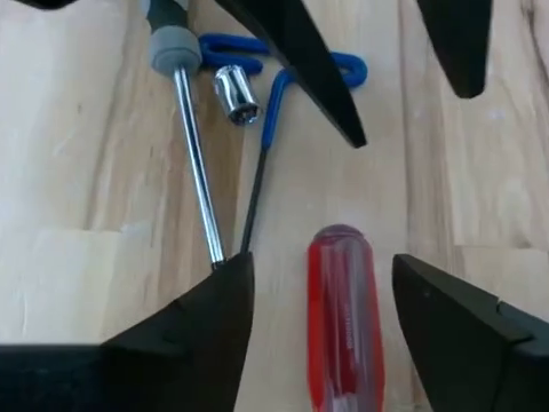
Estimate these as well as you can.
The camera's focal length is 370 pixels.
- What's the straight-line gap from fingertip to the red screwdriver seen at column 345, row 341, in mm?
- about 26 mm
